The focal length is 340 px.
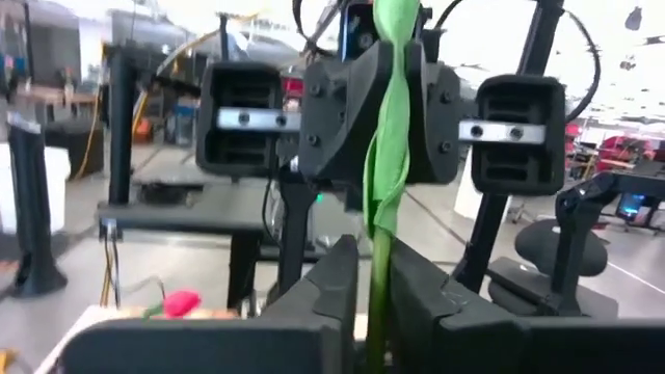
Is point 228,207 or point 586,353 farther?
point 228,207

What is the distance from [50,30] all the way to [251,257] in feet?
15.667

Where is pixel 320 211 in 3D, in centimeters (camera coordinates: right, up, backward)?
(-5.9, -8.4, -134.1)

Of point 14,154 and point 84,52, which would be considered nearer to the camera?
point 14,154

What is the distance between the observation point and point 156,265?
2387 millimetres

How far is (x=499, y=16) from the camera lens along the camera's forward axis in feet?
11.983

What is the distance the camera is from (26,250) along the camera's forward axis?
188.6 centimetres

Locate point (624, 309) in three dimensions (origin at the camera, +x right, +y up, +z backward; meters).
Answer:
(2.442, -1.003, -2.810)

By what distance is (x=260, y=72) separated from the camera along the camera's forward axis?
0.182 m

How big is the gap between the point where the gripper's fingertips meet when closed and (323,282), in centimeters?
4.0

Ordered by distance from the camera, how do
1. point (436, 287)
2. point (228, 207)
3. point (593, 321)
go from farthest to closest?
point (228, 207), point (436, 287), point (593, 321)

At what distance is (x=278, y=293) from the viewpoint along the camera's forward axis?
1.978 ft

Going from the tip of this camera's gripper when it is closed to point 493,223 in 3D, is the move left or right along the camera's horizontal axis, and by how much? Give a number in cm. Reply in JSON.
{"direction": "right", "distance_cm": 28.6}

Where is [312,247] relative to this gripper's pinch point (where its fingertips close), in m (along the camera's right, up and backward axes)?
(-0.082, -0.158, -0.927)

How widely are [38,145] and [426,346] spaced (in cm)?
237.4

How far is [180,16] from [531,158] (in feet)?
16.109

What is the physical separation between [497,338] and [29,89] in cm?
520.1

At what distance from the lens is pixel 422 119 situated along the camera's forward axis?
11.4cm

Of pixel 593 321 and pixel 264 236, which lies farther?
pixel 264 236

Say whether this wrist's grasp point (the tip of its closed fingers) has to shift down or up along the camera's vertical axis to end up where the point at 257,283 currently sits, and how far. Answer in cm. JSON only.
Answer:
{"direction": "down", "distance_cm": 22.9}

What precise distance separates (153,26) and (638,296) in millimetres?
6005

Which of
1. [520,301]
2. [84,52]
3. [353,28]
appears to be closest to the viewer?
[353,28]

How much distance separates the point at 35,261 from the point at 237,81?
2.439 metres

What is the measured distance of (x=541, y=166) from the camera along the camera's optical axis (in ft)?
0.564

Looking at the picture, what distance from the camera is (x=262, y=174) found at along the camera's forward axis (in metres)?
0.183

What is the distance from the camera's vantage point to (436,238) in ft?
12.223

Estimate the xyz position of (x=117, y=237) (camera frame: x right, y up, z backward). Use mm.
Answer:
(-618, -134, -949)
